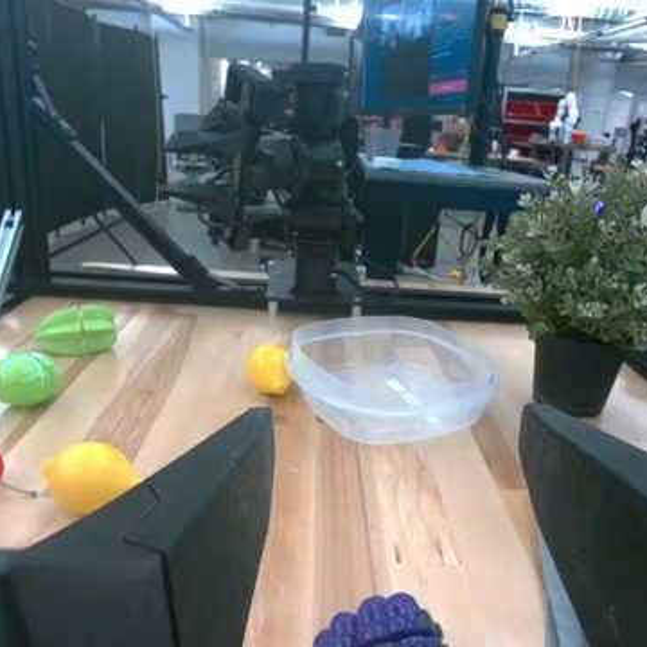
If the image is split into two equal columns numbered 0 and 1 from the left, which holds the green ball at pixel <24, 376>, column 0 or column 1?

column 0

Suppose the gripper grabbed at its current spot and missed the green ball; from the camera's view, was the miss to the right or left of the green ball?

right

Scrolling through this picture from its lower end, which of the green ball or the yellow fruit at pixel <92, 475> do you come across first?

the yellow fruit

